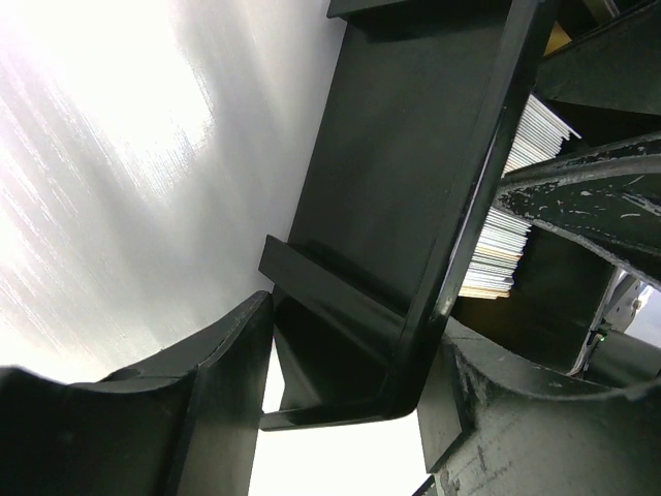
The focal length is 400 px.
Q1. pixel (494,182) further than 0.038 metres from cam
Answer yes or no.
A1. yes

Q2. Give the depth of pixel (301,389) relative to the camera. Use metres. Just the number.
A2. 0.134

Q3. In terms of distance from the camera, by what margin does pixel (339,205) exceed pixel (492,99)? Use metres. Just the number.
A3. 0.041

Q4. Which is at less depth: pixel (583,144) or pixel (288,62)?
A4. pixel (288,62)

Q5. Distance of pixel (310,400) from the lens? Use metres. Just the number.
A5. 0.130

